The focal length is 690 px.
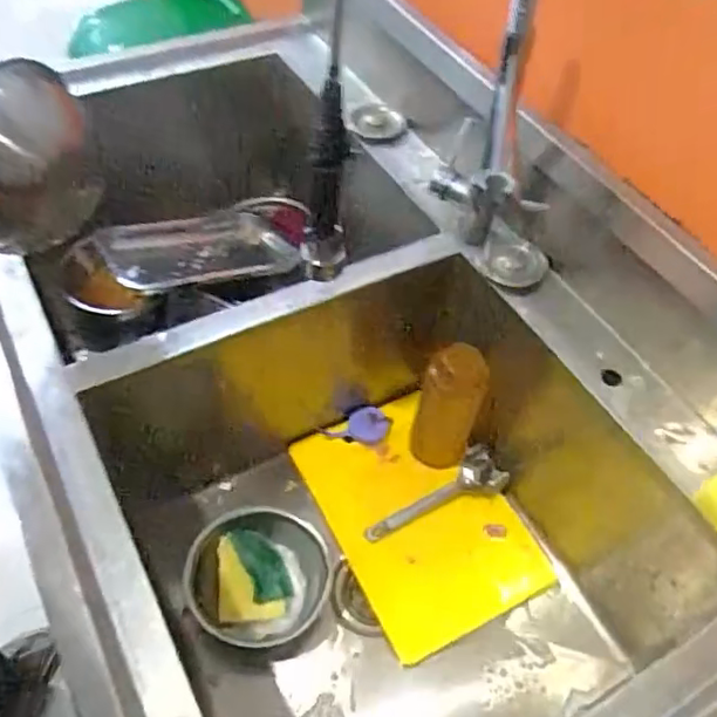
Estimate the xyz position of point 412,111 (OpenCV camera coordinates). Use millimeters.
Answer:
(82, -371, 1041)

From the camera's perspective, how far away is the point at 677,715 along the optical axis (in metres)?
0.564

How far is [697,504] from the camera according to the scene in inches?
27.33

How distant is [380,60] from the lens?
1056 millimetres

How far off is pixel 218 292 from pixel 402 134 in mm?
384

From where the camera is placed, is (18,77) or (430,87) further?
(430,87)

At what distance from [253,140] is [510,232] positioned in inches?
22.67

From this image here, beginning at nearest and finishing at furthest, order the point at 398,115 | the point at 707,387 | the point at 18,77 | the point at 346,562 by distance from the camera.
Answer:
1. the point at 18,77
2. the point at 707,387
3. the point at 346,562
4. the point at 398,115

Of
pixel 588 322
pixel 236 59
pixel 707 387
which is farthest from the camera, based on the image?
pixel 236 59

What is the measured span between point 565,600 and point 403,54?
800 millimetres

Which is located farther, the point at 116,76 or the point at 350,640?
the point at 116,76

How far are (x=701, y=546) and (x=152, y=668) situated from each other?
56.0cm

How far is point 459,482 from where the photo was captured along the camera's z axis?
99.9cm

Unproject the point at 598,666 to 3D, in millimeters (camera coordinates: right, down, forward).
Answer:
(308, 395, 890)

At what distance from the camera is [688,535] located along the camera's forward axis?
29.37 inches

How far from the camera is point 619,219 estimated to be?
79.8 centimetres

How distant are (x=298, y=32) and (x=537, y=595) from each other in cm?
98.3

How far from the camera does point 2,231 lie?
2.111 ft

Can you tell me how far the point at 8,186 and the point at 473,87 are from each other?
590mm

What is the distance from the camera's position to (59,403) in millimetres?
721

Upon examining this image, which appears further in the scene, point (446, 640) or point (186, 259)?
point (186, 259)

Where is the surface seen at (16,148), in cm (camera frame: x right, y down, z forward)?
(-31.0, -19.1, 62.8)

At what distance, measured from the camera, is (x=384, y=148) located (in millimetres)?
1033
